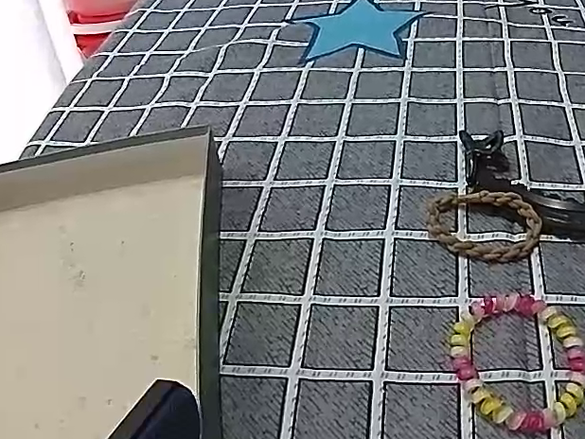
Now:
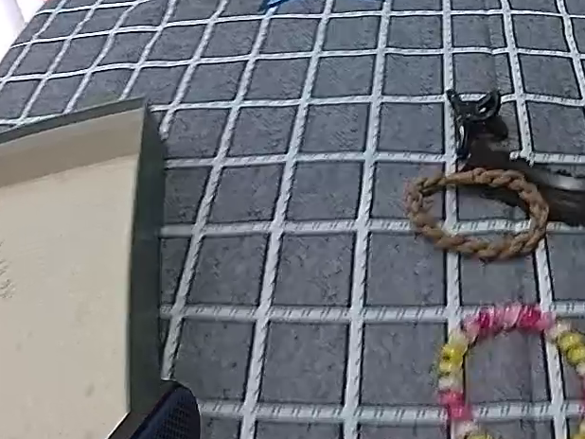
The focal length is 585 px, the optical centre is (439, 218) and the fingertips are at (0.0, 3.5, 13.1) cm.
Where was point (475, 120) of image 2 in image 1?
[482, 154]
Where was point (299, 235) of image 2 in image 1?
[337, 241]
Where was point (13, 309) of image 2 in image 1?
[84, 296]
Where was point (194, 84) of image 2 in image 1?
[244, 122]
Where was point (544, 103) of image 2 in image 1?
[540, 143]
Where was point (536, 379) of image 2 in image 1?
[530, 352]
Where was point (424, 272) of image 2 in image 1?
[439, 270]
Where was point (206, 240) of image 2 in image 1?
[258, 244]
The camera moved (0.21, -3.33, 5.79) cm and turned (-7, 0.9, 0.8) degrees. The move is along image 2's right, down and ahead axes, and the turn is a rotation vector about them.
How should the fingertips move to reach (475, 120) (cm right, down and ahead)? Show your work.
Same point in image 1: (482, 154)
Lens distortion: small
Corrected for the turn = (482, 154) rotated by (7, -0.9, -0.8) degrees = (472, 80)
Disparity in y = 80 - 120 = -40 px
Pixels from centre = 80 - 218 = -138 px
Depth = (focal length * move down - pixels from centre * move ahead) / disparity = (585 * (-3.33) - (-138) * 5.79) / (-40) = (-1948.05 - (-799.02)) / (-40) = -1149.03 / (-40) = 28.7 cm
Right of the camera = (x - centre x) * depth / focal length = (475 - 439) * 28.7 / 585 = 1.8 cm
Down from the camera = (y - centre y) * depth / focal length = (120 - 218) * 28.7 / 585 = -4.8 cm
From the fingertips = (right, down, depth) - fingertips = (1.8, -4.8, 28.7) - (0.0, 3.5, 13.1) = (1.8, -8.3, 15.6) cm
Between the fingers? no
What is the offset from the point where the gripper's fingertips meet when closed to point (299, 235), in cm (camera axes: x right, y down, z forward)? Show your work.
Same point in image 1: (337, 241)
Lens distortion: small
Corrected for the turn = (337, 241) rotated by (7, -0.9, -0.8) degrees = (327, 171)
Disparity in y = 171 - 235 = -64 px
Pixels from centre = 171 - 218 = -47 px
Depth = (focal length * move down - pixels from centre * move ahead) / disparity = (585 * (-3.33) - (-47) * 5.79) / (-64) = (-1948.05 - (-272.13)) / (-64) = -1675.92 / (-64) = 26.2 cm
Right of the camera = (x - centre x) * depth / focal length = (299 - 439) * 26.2 / 585 = -6.3 cm
Down from the camera = (y - centre y) * depth / focal length = (235 - 218) * 26.2 / 585 = 0.8 cm
From the fingertips = (right, down, depth) - fingertips = (-6.3, 0.8, 26.2) - (0.0, 3.5, 13.1) = (-6.3, -2.7, 13.1) cm
Between the fingers? no
